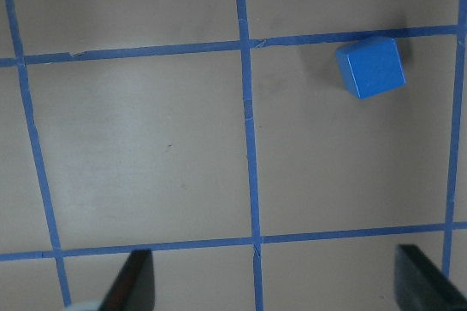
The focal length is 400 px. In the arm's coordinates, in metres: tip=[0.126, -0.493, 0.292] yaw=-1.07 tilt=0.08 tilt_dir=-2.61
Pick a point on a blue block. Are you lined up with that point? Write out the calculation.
Blue block: pixel (370, 65)
Going straight down, the gripper lands at: (252, 118)
Error right in the picture ~ 0.115 m
Error up in the picture ~ 0.061 m
Picture right, in the arm's axes = (cos(yaw), sin(yaw)) = (cos(-1.07), sin(-1.07)) = (0.480, -0.877)
Picture up, in the arm's axes = (-sin(yaw), cos(yaw)) = (0.877, 0.480)
Move = error right * picture right + error up * picture up = 0.115 * (0.480, -0.877) + 0.061 * (0.877, 0.480) = (0.109, -0.072) m
Goal = tip + move = (0.126, -0.493) + (0.109, -0.072) = (0.235, -0.565) m
Length of the move = sqrt(0.109**2 + (-0.072)**2) = 0.131 m
Lined up (within 0.02 m)? 0.131 >= 0.02, so no
